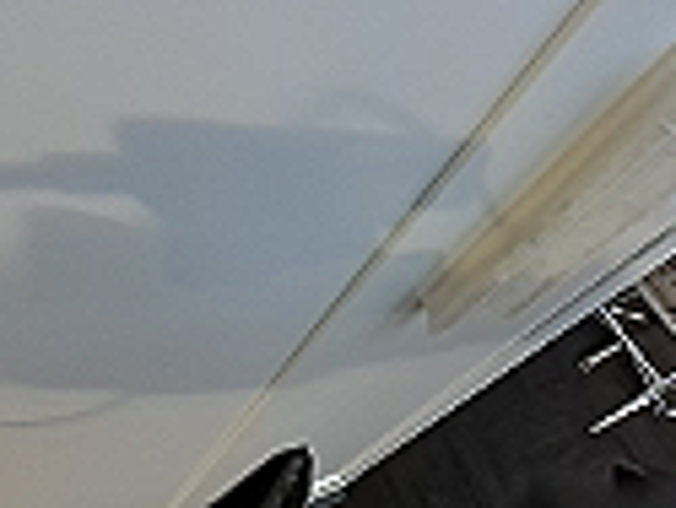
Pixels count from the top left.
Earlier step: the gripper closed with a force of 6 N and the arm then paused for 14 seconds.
1. Give the depth of the point at x=338, y=370 relative to the camera. A rough figure will do.
Depth: 43 centimeters.
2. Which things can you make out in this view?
I can see a pale surface with a shadow on it, a thin diagonal line, a tan streaky strip, a dark area at the lower right with some light thin shapes, and a dark pointed tip.
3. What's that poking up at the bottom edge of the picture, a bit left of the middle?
It's a dark, pointed tip, which may be part of the gripper.
4. Tell me the distance between the point @ x=505, y=445 and the point at x=310, y=381. A rough figure will do.
Around 123 centimeters, point to point.
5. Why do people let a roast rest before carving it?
Resting lets the juices settle back through the meat, so less runs out when it's cut.
6. I'd like to know how much farther the point at x=467, y=413 is than the point at x=105, y=164 from where the camera is. A rough figure will do.
129 centimeters behind.
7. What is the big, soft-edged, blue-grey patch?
A shadow on a pale surface.
8. What is the range offset of the point @ x=505, y=445 behind the point at x=246, y=456? A rough figure will do.
88 centimeters behind.
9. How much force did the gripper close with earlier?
The gripper closed with a force of 6 N.
